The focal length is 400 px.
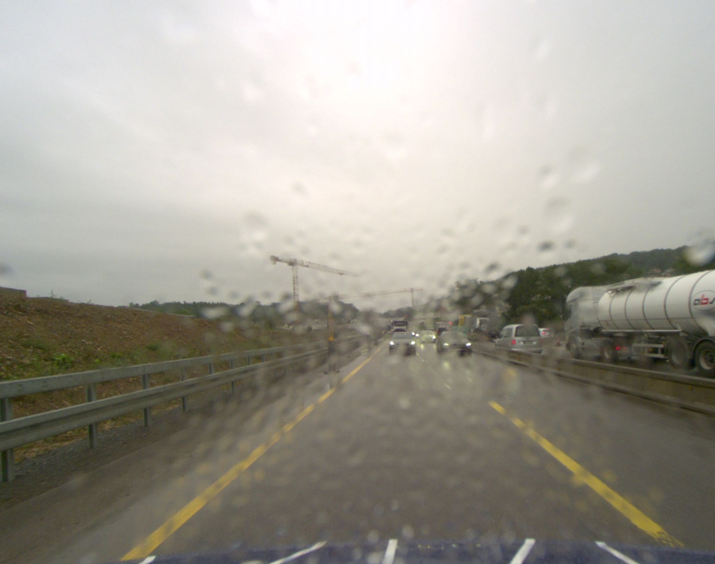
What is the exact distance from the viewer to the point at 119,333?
736 inches

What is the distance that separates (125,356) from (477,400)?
14.3 meters

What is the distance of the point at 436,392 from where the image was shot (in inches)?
412

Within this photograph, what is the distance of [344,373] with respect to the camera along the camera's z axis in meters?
16.2

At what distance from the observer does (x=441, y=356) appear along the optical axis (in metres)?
23.9

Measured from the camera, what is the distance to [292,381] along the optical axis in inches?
576

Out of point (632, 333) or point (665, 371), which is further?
point (632, 333)

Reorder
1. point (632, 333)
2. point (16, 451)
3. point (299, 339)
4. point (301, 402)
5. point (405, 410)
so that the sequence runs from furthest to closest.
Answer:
point (299, 339) > point (632, 333) > point (301, 402) > point (405, 410) > point (16, 451)

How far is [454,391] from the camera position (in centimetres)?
1053

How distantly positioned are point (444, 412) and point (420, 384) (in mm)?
4461

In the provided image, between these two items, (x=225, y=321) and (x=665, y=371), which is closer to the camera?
(x=665, y=371)

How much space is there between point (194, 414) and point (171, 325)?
1614 centimetres

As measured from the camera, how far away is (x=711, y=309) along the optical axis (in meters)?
11.0

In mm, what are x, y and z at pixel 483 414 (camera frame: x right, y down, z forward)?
(2477, 2578, 7455)

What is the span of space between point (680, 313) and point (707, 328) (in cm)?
102

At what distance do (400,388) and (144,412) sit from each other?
6.81 m

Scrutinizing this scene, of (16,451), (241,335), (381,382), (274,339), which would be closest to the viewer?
(16,451)

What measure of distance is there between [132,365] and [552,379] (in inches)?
610

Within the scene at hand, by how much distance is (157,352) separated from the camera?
17300mm

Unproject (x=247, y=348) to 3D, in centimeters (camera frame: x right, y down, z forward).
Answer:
(-763, 473, 2906)

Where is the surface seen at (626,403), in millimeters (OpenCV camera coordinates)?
(5912, 2622, 8090)

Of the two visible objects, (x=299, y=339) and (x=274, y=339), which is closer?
(x=274, y=339)

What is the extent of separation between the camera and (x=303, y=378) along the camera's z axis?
50.6ft
